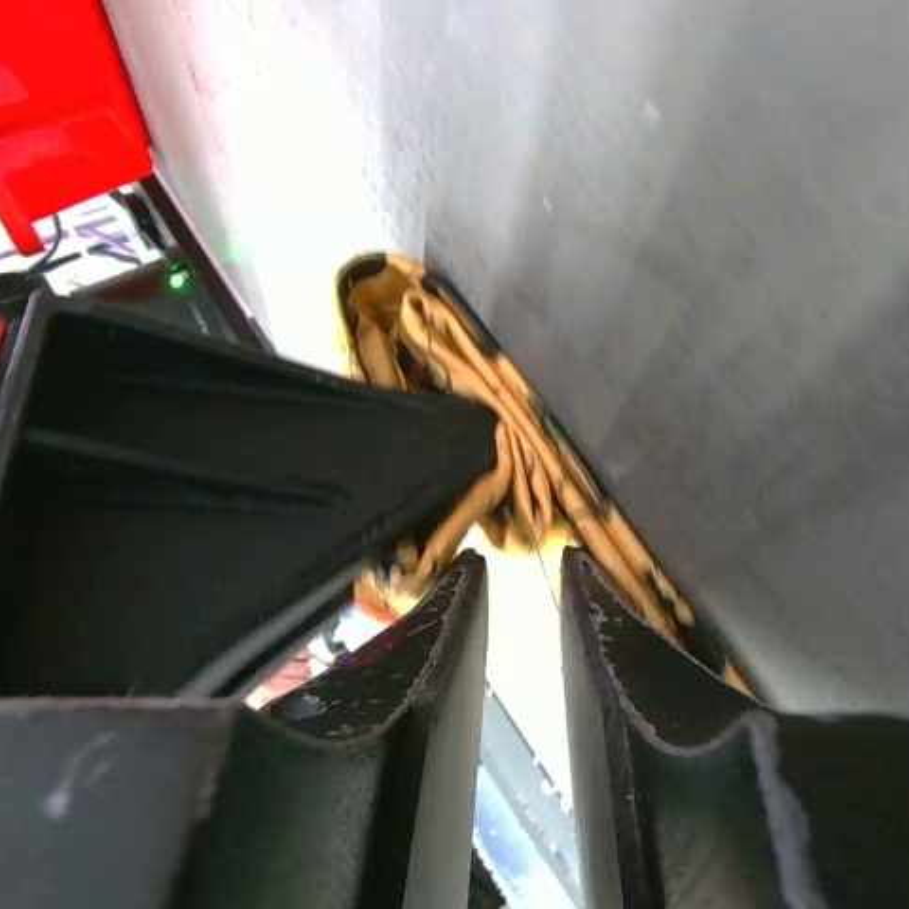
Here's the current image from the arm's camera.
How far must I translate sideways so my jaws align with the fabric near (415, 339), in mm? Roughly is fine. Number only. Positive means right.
-21
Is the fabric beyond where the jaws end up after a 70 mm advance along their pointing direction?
No
